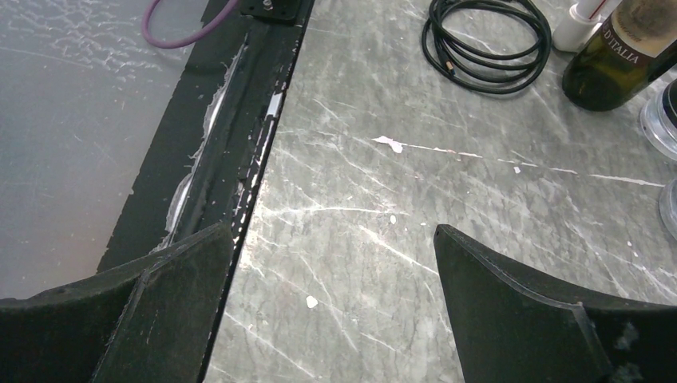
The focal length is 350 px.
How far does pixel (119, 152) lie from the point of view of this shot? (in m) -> about 0.350 m
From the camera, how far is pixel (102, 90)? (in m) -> about 0.379 m
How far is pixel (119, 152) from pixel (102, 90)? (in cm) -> about 8.6 cm
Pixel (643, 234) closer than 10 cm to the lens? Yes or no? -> no
